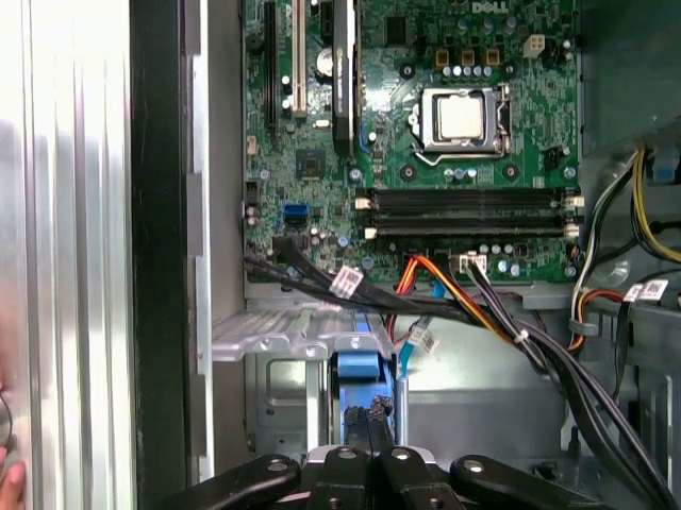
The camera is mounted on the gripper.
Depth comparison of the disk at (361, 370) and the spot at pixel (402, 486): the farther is the disk at (361, 370).
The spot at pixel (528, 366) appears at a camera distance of 328 millimetres.
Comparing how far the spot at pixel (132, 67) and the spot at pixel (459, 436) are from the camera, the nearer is the spot at pixel (132, 67).
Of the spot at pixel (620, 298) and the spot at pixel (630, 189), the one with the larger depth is the spot at pixel (630, 189).
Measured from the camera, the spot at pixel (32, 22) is 329 millimetres away.
